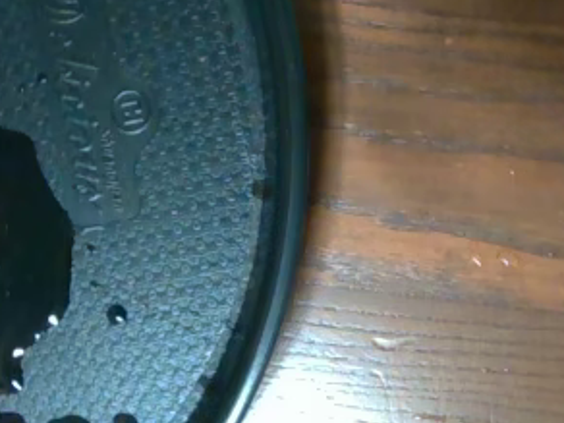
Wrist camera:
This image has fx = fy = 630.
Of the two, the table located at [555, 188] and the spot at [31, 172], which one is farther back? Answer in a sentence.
That's the spot at [31, 172].
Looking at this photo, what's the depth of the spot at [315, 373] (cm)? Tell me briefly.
Close to 20.8cm.
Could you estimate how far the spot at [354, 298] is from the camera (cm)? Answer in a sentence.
That's 20.3cm.
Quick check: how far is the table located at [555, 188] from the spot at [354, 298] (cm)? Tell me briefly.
Roughly 7.2cm in a straight line.
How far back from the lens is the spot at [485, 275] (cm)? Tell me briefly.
Depth: 19.4cm.
